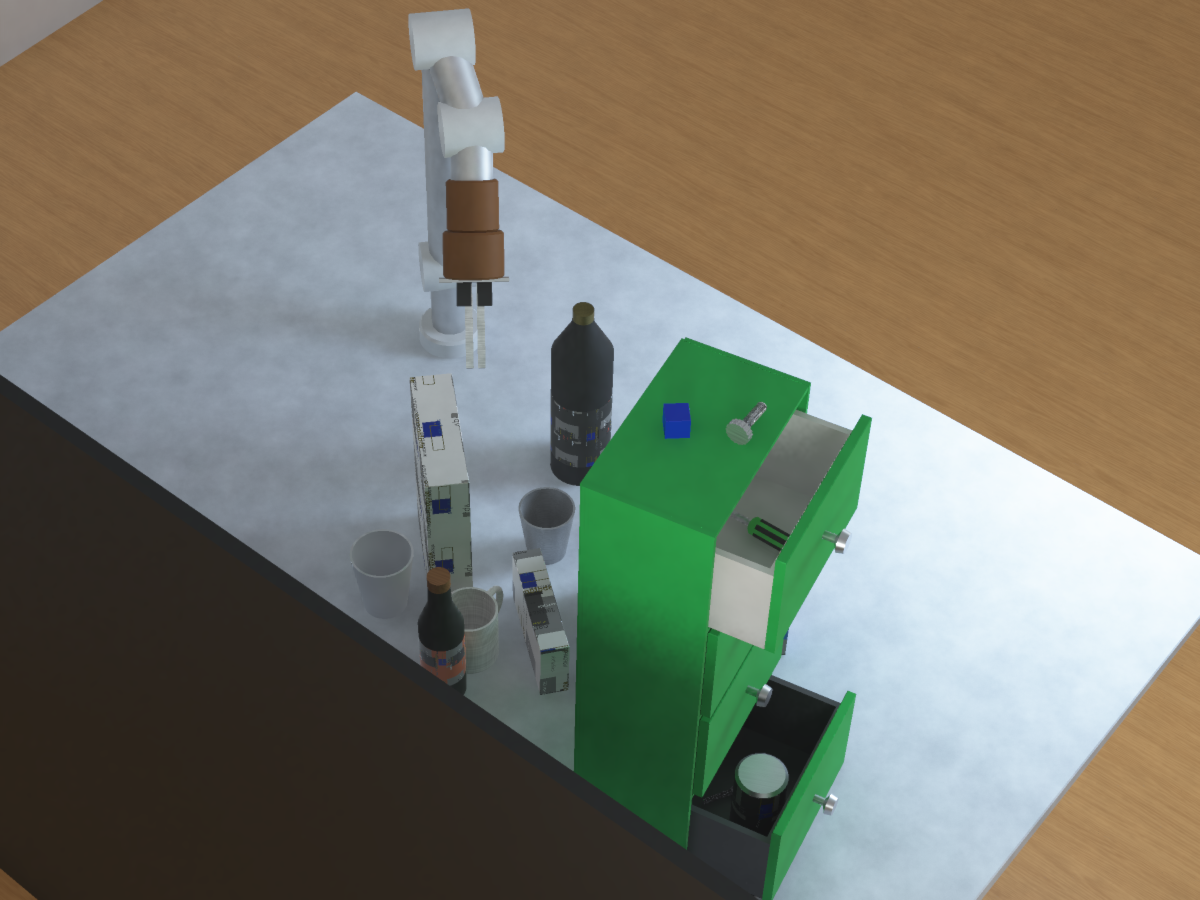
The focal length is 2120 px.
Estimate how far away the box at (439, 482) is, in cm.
289.5
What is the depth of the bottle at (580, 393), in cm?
298.9
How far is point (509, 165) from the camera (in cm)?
491.2
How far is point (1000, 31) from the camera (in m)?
5.313
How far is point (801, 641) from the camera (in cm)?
290.7
